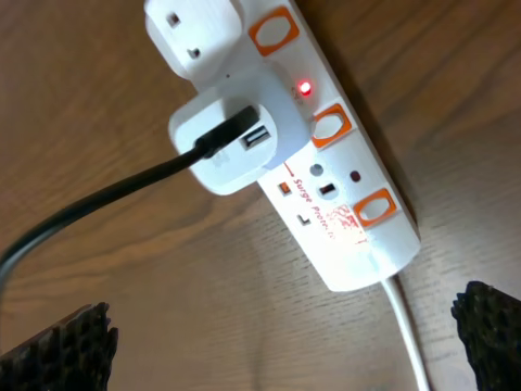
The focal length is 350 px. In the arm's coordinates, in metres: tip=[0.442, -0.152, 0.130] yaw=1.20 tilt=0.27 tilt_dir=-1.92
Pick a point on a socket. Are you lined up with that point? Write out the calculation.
Socket: pixel (343, 178)
Where the gripper would land: (326, 174)
Offset right in the picture ≈ 0.009 m
Offset up in the picture ≈ -0.002 m
Picture right, in the arm's axes = (cos(yaw), sin(yaw)) = (cos(1.20), sin(1.20)) = (0.362, 0.932)
Picture up, in the arm's axes = (-sin(yaw), cos(yaw)) = (-0.932, 0.362)
Move = offset right × picture right + offset up × picture up = 0.009 × (0.362, 0.932) + (-0.002) × (-0.932, 0.362) = (0.005, 0.008) m
New position = tip + move = (0.442, -0.152) + (0.005, 0.008) = (0.447, -0.144) m
Length of the move = √(0.005² + 0.008²) = 0.009 m
Lined up (within 0.02 m)? 0.009 < 0.02, so yes
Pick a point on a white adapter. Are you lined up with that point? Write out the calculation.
White adapter: pixel (234, 167)
Where the gripper would land: (326, 174)
Offset right in the picture ≈ -0.042 m
Offset up in the picture ≈ 0.011 m
Picture right, in the arm's axes = (cos(yaw), sin(yaw)) = (cos(1.20), sin(1.20)) = (0.362, 0.932)
Picture up, in the arm's axes = (-sin(yaw), cos(yaw)) = (-0.932, 0.362)
Move = offset right × picture right + offset up × picture up = -0.042 × (0.362, 0.932) + 0.011 × (-0.932, 0.362) = (-0.025, -0.035) m
New position = tip + move = (0.442, -0.152) + (-0.025, -0.035) = (0.417, -0.187) m
Length of the move = √((-0.025)² + (-0.035)²) = 0.043 m
Lined up (within 0.02 m)? 0.043 ≥ 0.02, so no
